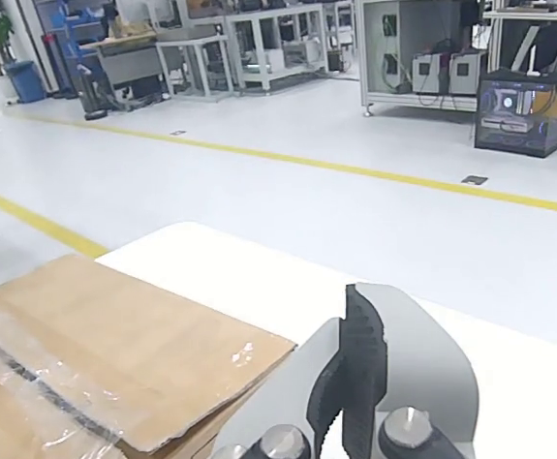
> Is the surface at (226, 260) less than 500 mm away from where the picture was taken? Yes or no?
No.
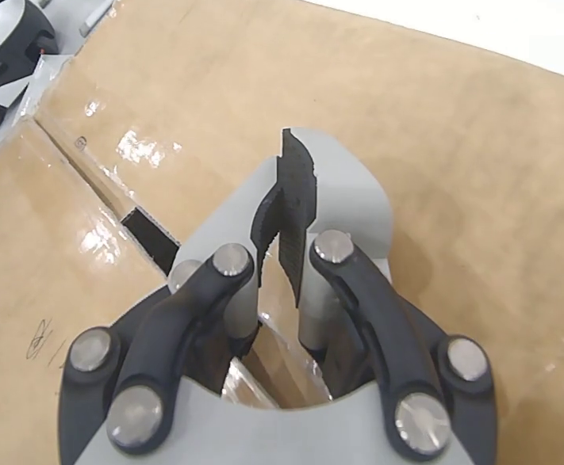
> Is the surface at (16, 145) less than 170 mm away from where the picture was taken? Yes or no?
No.
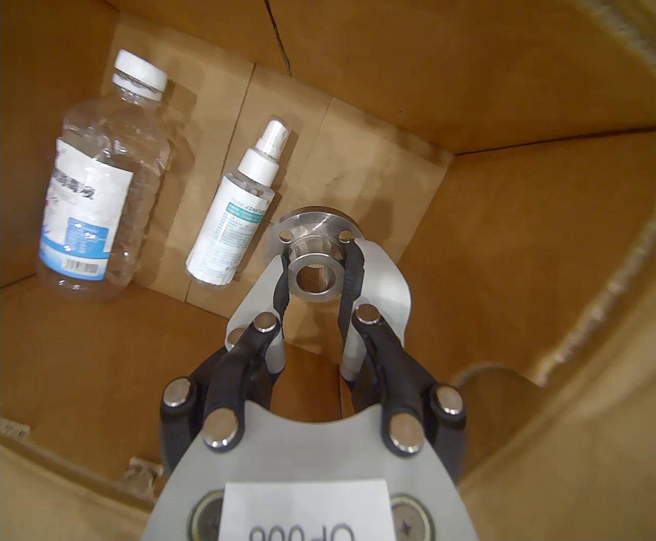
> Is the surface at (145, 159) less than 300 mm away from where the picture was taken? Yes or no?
Yes.
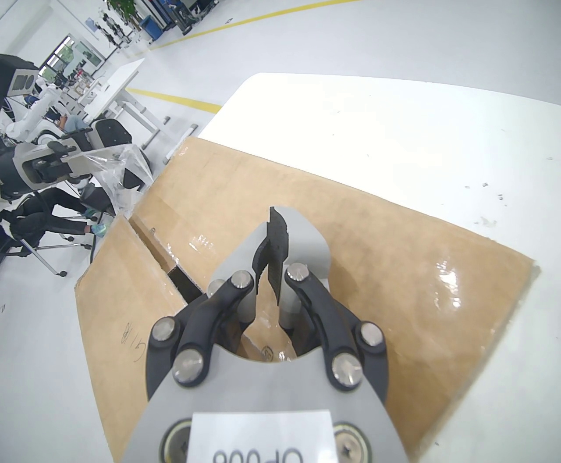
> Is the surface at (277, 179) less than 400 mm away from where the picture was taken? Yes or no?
Yes.
